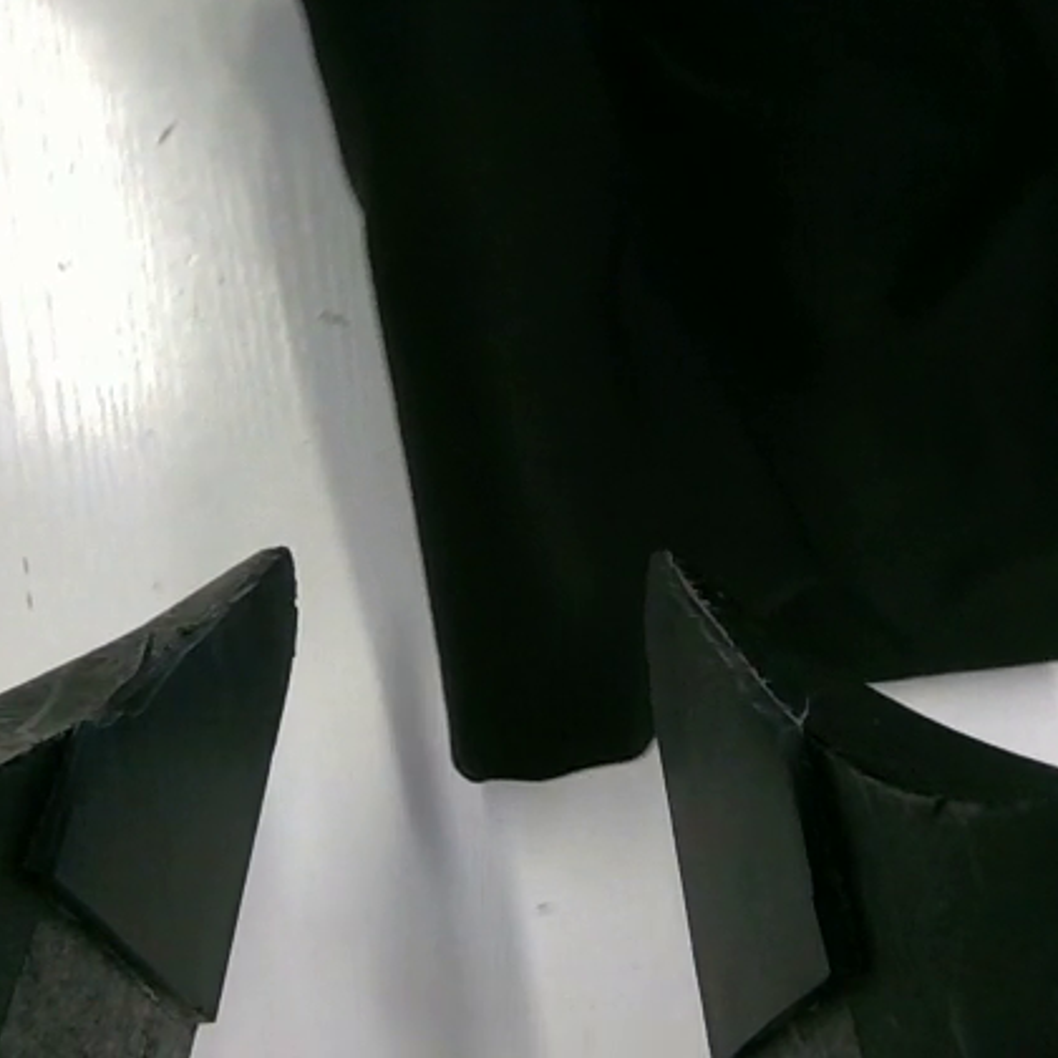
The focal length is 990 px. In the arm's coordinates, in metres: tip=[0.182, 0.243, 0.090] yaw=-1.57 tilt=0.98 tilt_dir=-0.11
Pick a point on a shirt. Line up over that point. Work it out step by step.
Shirt: at (756, 230)
Where the gripper would land: (435, 565)
Offset right in the picture ~ 0.081 m
Offset up in the picture ~ 0.081 m
Picture right, in the arm's axes = (cos(yaw), sin(yaw)) = (cos(-1.57), sin(-1.57)) = (0.001, -1.000)
Picture up, in the arm's axes = (-sin(yaw), cos(yaw)) = (1.000, 0.001)
Move = offset right * picture right + offset up * picture up = 0.081 * (0.001, -1.000) + 0.081 * (1.000, 0.001) = (0.081, -0.081) m
New position = tip + move = (0.182, 0.243) + (0.081, -0.081) = (0.263, 0.162) m
Distance to move = sqrt(0.081**2 + (-0.081)**2) = 0.115 m
Lined up to begin with (within 0.02 m)? 0.115 >= 0.02, so no
